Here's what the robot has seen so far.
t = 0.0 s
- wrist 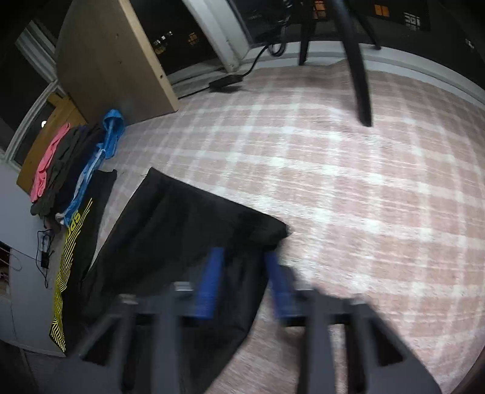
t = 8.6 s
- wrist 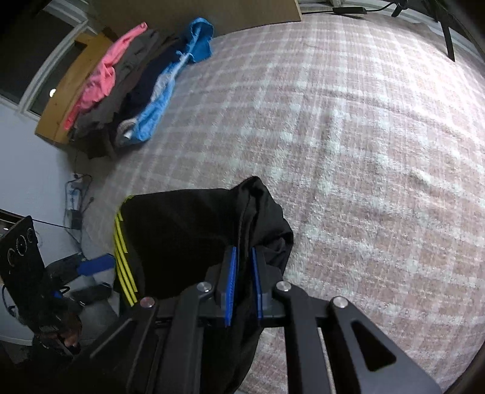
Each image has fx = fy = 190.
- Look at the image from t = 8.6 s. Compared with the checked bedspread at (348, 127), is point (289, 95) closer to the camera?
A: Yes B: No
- B
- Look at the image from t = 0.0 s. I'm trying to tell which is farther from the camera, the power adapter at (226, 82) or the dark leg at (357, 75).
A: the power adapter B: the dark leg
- A
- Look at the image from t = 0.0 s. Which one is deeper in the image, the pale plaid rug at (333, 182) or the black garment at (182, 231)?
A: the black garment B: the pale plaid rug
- A
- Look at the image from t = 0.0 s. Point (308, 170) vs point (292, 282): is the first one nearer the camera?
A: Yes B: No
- B
